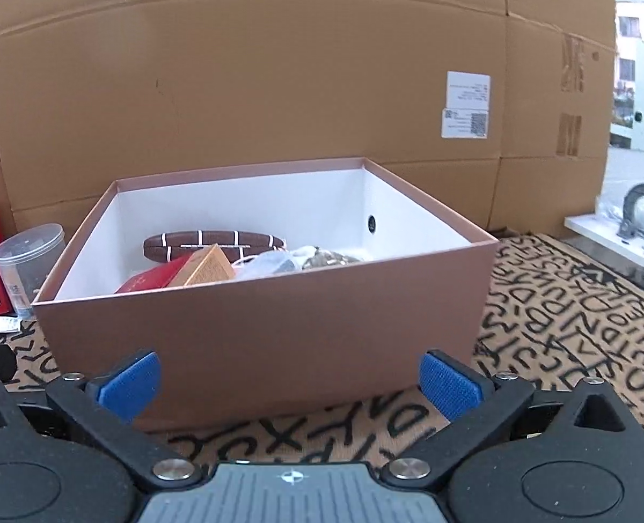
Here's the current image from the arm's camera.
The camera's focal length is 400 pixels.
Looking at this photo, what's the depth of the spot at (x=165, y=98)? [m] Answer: 0.386
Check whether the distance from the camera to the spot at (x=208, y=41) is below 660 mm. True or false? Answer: True.
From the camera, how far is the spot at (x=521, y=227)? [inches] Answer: 24.4
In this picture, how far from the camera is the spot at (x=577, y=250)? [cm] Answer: 52.6
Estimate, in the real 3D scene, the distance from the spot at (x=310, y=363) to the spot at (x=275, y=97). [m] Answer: 0.302
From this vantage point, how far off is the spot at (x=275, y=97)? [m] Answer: 0.420
